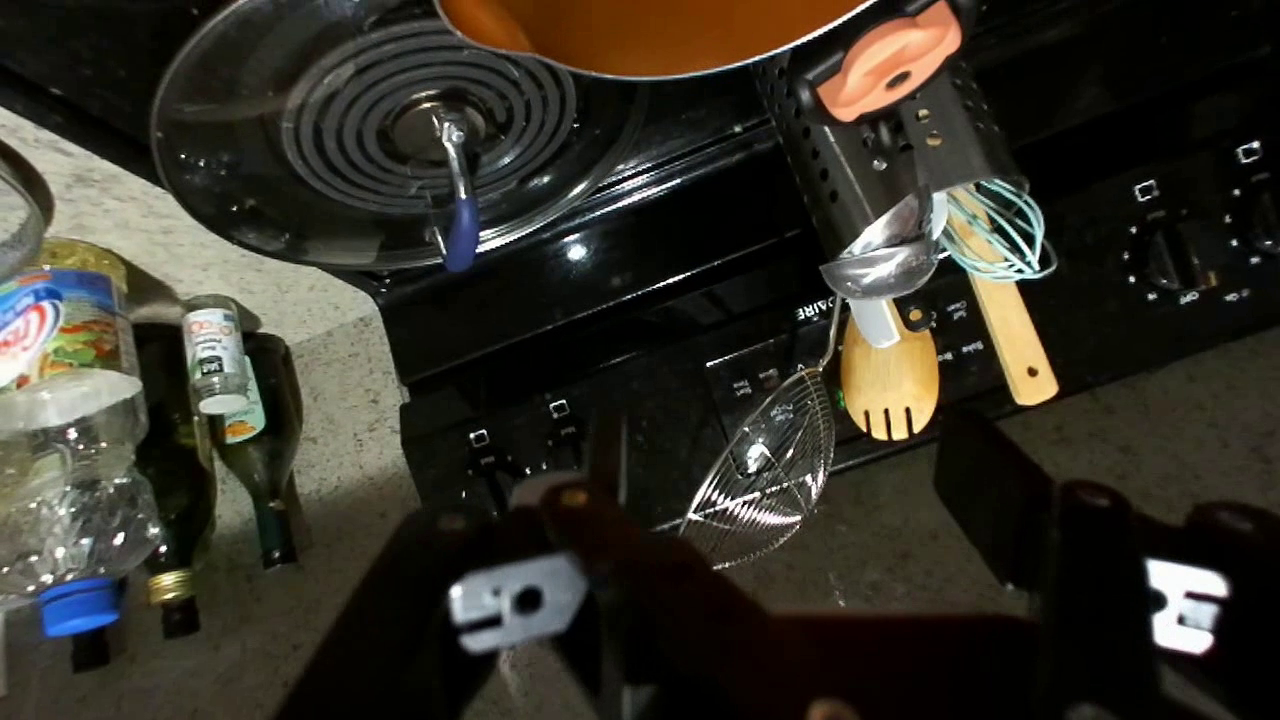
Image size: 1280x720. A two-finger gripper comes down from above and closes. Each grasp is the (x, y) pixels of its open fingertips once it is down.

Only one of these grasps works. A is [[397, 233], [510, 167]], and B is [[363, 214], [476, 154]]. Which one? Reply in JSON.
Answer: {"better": "A", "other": "slips"}

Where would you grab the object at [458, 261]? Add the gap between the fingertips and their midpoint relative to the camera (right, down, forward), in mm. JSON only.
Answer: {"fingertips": [[424, 196], [487, 192]], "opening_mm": 39, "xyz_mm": [-117, -103, 452]}

